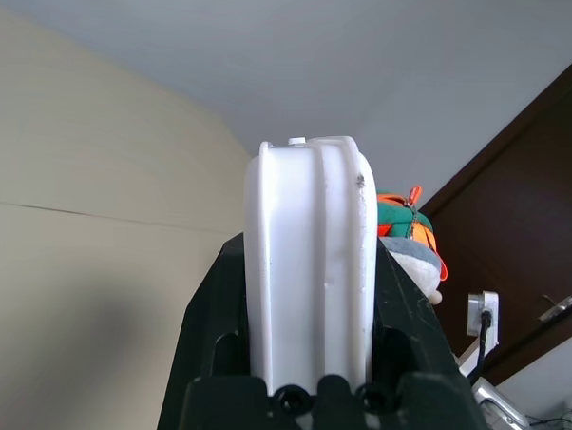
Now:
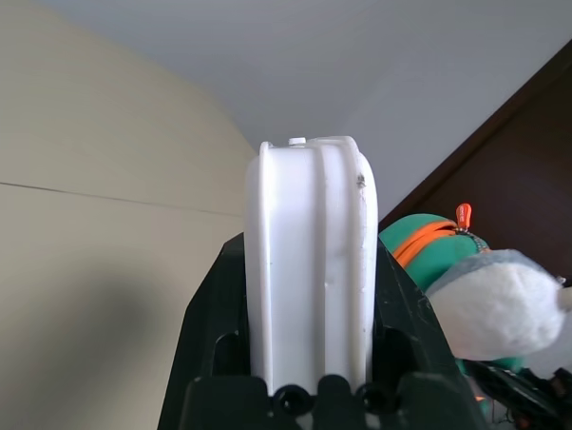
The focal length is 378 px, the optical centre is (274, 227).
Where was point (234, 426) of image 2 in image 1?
on the gripper
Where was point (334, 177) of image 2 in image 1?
moved
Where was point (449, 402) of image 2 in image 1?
on the gripper
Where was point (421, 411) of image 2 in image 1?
on the gripper
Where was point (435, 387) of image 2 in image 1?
on the gripper
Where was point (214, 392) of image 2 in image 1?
on the gripper
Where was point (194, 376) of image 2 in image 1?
on the gripper
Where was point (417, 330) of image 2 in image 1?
on the gripper
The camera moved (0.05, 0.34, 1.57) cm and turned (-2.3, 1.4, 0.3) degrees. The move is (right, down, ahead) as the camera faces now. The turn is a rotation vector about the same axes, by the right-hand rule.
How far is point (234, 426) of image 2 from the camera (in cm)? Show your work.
Same point in image 1: it moves with the camera, so can't triangulate
Depth ≈ 5.5 cm
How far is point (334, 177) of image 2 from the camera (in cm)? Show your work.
Same point in image 1: it moved, so can't triangulate
Depth ≈ 7.8 cm
